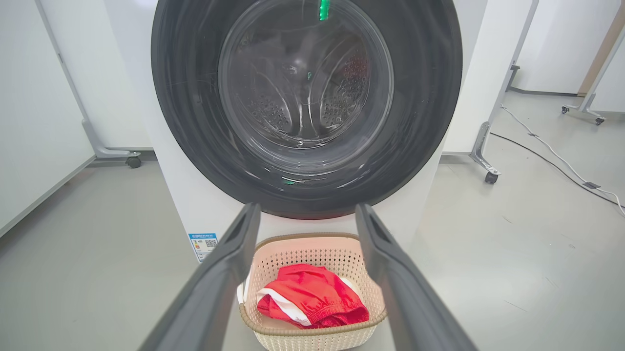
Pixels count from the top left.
In this image, the depth of the point at 253,68 is roughly 42.0 centimetres.
The point at 99,236 and the point at 198,83 differ in depth, and the closer of them is the point at 198,83.
The z-distance from the camera to the point at 136,246 is 70.5 centimetres.
The camera sees the point at 146,102 at a depth of 40.1 centimetres.
The distance from the camera to the point at 410,197 is 56.5 centimetres.
From where the picture was taken, the point at 126,196 is about 91.4 centimetres away.
